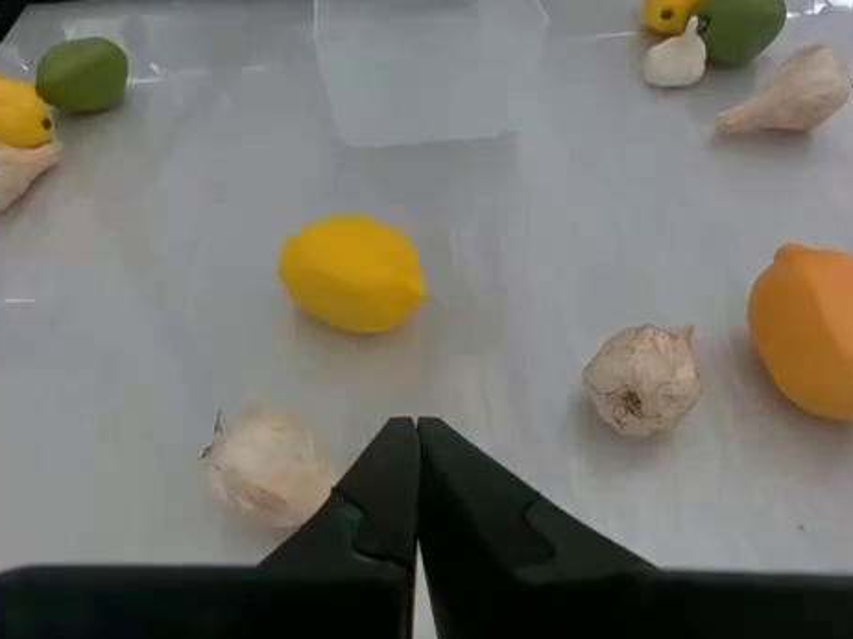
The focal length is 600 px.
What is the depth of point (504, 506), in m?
0.072
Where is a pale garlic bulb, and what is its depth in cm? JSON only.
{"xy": [272, 479], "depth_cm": 20.5}
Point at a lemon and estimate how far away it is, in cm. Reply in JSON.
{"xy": [349, 268], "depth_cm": 25.2}
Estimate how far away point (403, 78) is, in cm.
32.5
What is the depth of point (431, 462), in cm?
8.6
